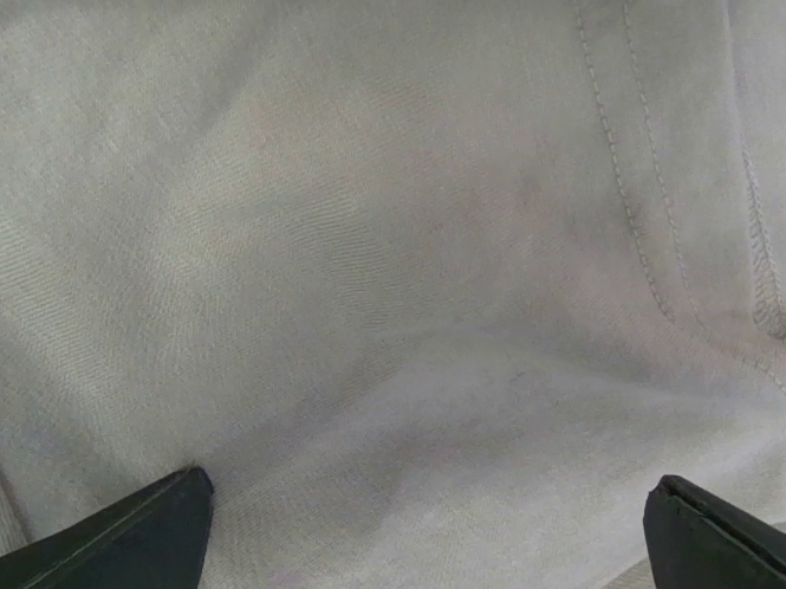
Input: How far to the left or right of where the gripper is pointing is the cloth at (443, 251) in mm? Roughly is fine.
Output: 4 millimeters to the right
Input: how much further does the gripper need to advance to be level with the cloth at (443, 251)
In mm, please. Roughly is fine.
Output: about 29 millimeters
